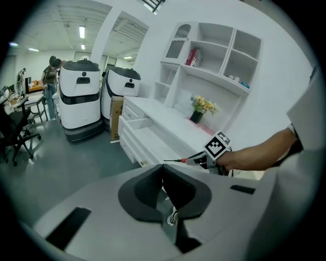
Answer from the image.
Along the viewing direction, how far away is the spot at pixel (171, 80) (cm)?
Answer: 101.9 centimeters.
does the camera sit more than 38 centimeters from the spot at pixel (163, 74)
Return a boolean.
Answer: True
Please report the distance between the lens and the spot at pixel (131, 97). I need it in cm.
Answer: 79.6 centimeters.
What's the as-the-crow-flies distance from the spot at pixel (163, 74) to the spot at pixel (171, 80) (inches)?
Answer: 5.9 inches.
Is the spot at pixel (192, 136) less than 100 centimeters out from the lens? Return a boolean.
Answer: True
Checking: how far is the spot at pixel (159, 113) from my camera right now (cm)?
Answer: 66.0 centimeters.
